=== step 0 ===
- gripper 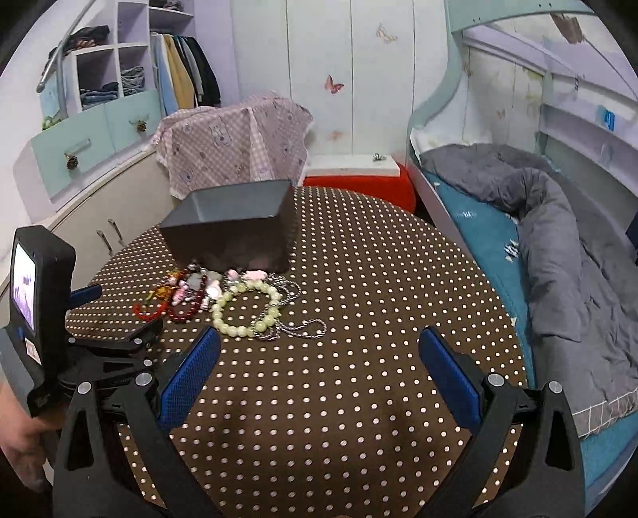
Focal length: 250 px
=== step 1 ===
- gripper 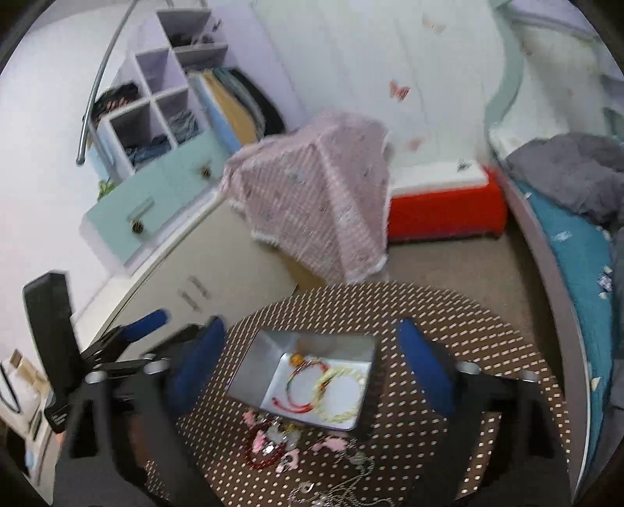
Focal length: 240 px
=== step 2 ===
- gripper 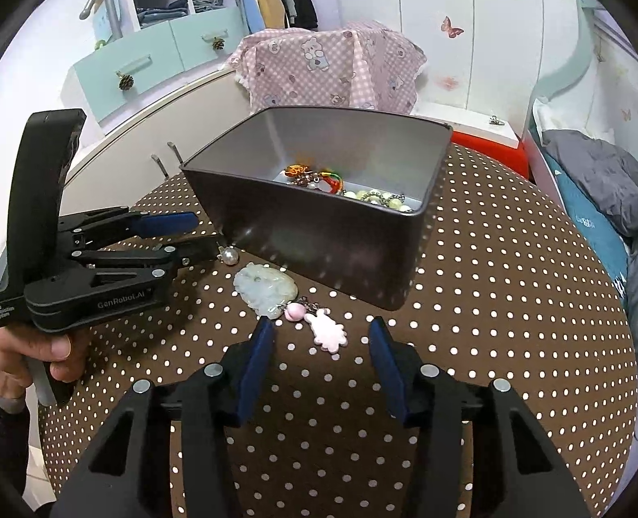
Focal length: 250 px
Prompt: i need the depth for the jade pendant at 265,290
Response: 5.7 inches

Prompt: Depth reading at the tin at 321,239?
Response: 4.4 inches

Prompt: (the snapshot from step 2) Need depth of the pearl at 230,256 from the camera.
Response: 6.5 inches

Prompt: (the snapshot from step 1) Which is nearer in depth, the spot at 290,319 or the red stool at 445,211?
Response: The spot at 290,319

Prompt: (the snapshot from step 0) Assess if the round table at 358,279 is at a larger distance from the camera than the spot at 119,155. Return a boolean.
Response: False

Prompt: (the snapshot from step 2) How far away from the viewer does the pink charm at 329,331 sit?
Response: 4.8 inches

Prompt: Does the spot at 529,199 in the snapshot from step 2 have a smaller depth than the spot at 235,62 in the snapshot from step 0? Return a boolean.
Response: True

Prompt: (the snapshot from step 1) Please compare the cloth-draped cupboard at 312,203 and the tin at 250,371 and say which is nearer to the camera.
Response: The tin

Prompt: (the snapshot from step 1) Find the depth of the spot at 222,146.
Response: 41.8 inches

